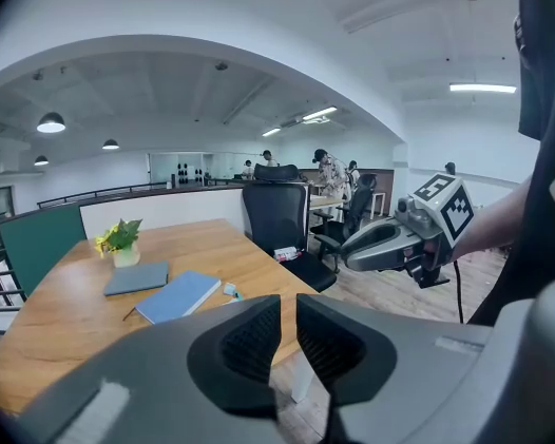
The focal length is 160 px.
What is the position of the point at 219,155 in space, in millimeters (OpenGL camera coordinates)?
(-2105, 2388, -5368)

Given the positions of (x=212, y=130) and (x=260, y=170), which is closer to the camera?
(x=260, y=170)

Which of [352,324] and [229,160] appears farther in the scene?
[229,160]

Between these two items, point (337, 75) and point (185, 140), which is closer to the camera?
point (337, 75)

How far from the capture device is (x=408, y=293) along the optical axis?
1.22 metres

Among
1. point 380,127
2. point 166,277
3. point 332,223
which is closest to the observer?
point 166,277

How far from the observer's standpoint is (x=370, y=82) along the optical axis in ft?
5.72

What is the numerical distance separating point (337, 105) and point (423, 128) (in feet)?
6.88

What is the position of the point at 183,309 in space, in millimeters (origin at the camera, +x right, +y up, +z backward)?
(-239, -220, -345)

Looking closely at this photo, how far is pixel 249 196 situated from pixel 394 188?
3858 mm

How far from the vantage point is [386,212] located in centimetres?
366.3

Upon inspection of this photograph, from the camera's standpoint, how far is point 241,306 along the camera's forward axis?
89 mm

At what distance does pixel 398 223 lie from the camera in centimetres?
20.8

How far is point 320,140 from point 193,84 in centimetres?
401.8

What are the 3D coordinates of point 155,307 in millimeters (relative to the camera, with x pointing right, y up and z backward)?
(-319, -223, -336)

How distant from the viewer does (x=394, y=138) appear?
9.250 feet

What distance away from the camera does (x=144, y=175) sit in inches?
181.40

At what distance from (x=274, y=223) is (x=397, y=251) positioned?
108.6 cm

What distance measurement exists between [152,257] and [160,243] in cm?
15.3

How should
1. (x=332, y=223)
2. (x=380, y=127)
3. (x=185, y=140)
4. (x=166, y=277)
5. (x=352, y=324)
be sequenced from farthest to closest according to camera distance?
(x=185, y=140) > (x=380, y=127) > (x=332, y=223) > (x=166, y=277) > (x=352, y=324)

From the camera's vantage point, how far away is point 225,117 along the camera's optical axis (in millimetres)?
4864

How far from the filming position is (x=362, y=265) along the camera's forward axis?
186 millimetres

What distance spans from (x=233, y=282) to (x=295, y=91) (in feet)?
14.51
